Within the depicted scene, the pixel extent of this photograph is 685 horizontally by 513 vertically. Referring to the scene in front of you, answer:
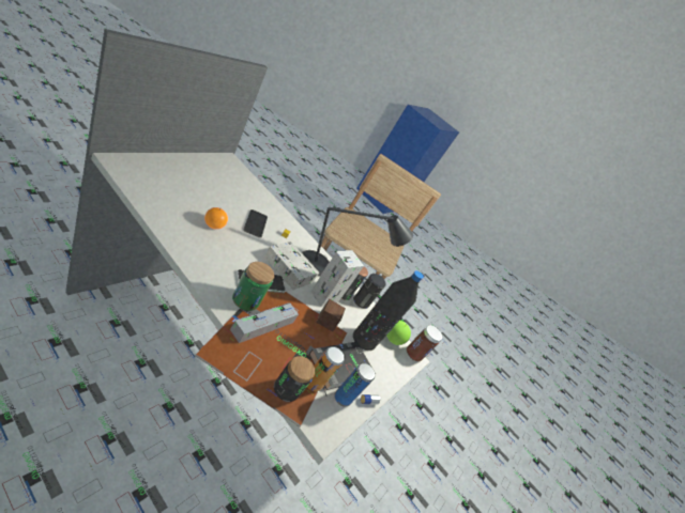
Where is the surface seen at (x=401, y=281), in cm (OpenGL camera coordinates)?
(17.0, -7.2, -115.9)

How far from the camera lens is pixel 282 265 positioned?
132.2 cm

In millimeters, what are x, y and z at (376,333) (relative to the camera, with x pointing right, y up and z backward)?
(102, -236, -1227)

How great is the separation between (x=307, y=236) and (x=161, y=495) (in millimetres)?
1026

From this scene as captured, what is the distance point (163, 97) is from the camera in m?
1.364

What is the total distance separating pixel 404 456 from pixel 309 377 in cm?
124.3

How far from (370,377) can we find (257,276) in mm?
398

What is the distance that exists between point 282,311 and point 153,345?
0.887 m

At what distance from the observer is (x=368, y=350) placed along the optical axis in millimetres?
1273

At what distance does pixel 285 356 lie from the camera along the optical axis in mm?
1103

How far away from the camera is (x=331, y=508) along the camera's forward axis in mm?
1597

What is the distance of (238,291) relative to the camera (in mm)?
1126

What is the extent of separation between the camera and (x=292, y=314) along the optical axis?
117.2 centimetres

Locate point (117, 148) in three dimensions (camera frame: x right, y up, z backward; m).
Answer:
(-0.770, 0.371, -1.381)

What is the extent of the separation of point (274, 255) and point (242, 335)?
35.6cm

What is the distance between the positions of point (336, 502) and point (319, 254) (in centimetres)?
100.6

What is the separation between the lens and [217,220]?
4.286 feet

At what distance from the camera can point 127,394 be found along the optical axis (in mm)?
1540

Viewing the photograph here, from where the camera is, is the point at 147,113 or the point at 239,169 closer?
the point at 147,113

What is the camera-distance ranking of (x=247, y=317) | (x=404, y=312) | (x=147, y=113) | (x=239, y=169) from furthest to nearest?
(x=239, y=169) → (x=147, y=113) → (x=404, y=312) → (x=247, y=317)

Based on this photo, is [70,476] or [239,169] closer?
[70,476]

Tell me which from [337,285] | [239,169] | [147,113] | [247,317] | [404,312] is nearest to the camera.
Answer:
[247,317]
